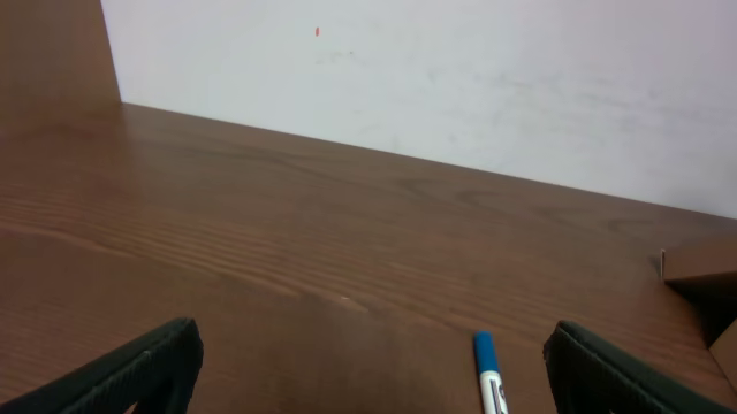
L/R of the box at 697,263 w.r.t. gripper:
Right.
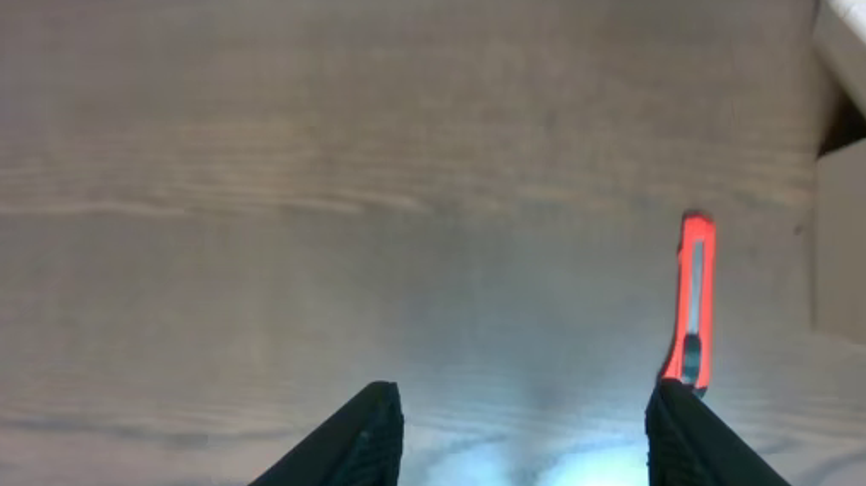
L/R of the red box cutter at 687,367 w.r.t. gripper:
Right.
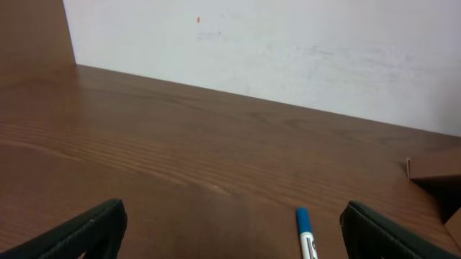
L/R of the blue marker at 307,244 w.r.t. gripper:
Right.
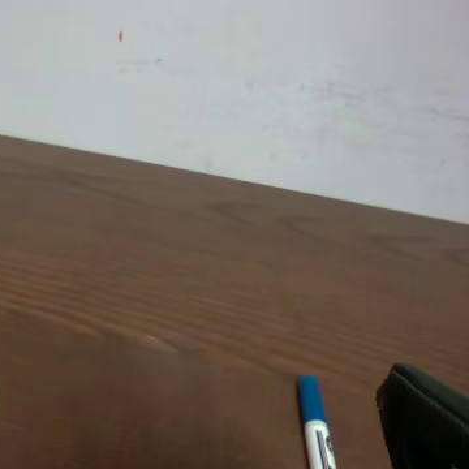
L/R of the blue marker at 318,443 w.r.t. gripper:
Right.
